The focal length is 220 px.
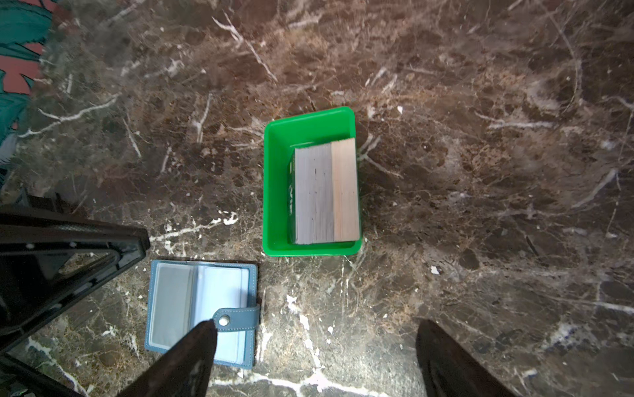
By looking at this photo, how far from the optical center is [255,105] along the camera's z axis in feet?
0.966

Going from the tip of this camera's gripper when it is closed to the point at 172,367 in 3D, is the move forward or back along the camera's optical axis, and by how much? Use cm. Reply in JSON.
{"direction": "back", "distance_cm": 2.7}

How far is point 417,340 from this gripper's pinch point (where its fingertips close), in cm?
4.4

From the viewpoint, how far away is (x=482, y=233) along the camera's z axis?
200 millimetres

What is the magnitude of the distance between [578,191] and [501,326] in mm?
124

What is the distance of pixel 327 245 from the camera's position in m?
0.205

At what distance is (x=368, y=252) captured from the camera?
22.6 centimetres

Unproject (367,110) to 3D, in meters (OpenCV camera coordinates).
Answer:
(0.058, -0.100, 0.249)

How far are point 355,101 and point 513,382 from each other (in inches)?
11.06

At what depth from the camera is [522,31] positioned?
0.216 metres

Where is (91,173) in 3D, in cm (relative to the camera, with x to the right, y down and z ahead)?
(-37.6, -5.1, 37.2)

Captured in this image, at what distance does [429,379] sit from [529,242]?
181 millimetres

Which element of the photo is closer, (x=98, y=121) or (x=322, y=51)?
(x=322, y=51)

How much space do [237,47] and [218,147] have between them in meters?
0.141

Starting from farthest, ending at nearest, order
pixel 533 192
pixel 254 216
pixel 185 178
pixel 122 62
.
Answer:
pixel 122 62 → pixel 185 178 → pixel 254 216 → pixel 533 192

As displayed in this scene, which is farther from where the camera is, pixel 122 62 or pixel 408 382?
pixel 122 62

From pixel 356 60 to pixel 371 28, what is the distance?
1.59 inches

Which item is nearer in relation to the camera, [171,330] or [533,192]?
[533,192]

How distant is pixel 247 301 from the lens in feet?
0.815

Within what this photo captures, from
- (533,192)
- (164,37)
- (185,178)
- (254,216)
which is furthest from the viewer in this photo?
(164,37)

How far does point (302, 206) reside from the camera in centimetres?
20.2

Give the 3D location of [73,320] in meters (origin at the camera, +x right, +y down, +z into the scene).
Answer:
(-0.364, 0.159, 0.333)

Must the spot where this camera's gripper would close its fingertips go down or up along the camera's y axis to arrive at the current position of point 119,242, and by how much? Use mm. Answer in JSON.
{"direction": "up", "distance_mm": 29}

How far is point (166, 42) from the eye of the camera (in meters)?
0.366

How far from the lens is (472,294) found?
0.196m

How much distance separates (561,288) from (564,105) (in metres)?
0.149

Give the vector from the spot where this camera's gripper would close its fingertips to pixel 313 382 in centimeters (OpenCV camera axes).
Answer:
(-0.1, 11.4, 12.8)
